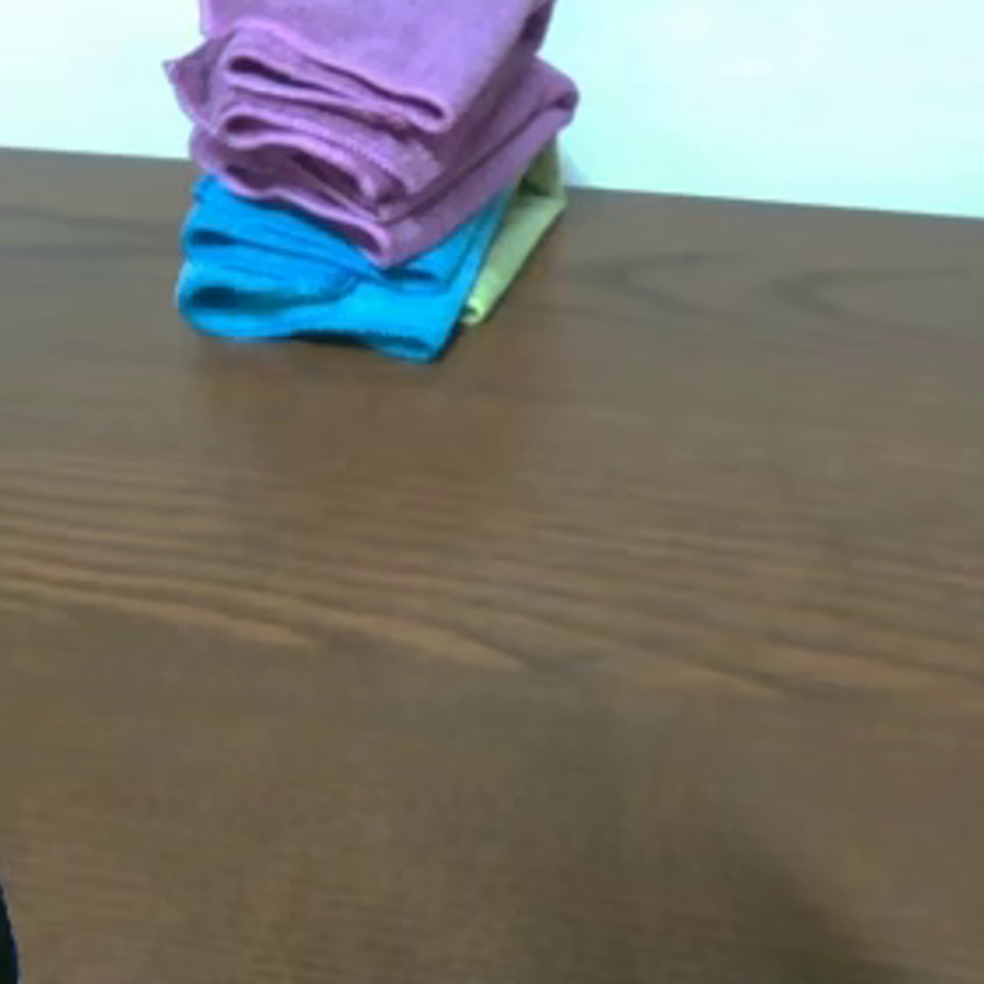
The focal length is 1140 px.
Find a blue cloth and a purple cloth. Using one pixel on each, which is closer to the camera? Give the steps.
Blue cloth: pixel (278, 278), depth: about 45.1 cm
Purple cloth: pixel (379, 103), depth: about 40.4 cm
Depths: 40.4 < 45.1
Closer: purple cloth
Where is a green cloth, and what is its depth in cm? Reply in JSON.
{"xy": [527, 222], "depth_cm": 53.8}
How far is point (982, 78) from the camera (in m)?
0.57
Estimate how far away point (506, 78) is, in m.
0.44
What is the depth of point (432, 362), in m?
0.46
